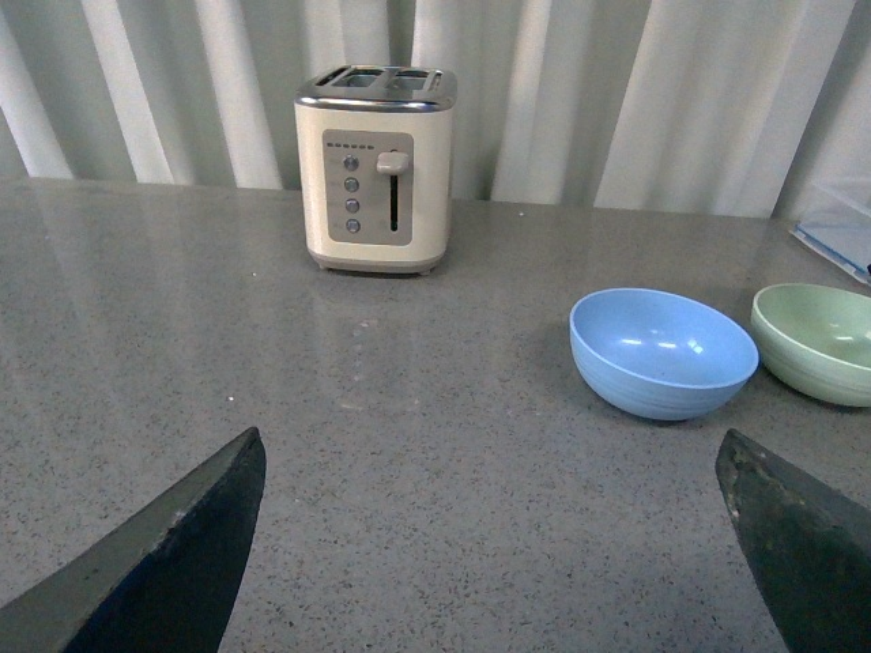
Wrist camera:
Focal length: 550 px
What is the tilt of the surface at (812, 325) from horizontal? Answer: Approximately 51 degrees.
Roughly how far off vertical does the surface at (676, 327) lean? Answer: Approximately 24 degrees.
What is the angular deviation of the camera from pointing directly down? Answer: Approximately 59 degrees.
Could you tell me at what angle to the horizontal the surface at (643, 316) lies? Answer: Approximately 67 degrees.
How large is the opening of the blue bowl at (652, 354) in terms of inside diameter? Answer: Approximately 12.8 centimetres.
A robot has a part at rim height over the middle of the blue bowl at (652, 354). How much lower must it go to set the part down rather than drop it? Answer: Approximately 4.6 centimetres.
